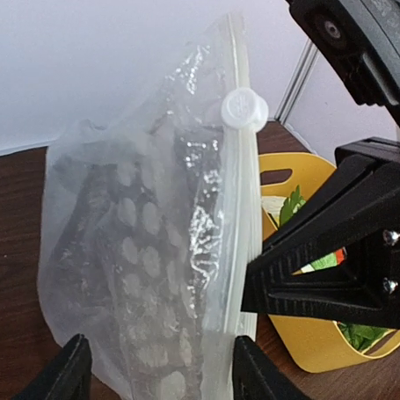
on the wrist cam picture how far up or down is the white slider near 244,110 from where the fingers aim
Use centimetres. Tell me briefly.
Offset is 7.4 centimeters up.
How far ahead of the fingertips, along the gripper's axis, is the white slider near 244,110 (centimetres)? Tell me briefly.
3.9 centimeters from the fingertips.
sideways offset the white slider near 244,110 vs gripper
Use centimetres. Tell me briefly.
Estimate: 2.9 centimeters to the right.
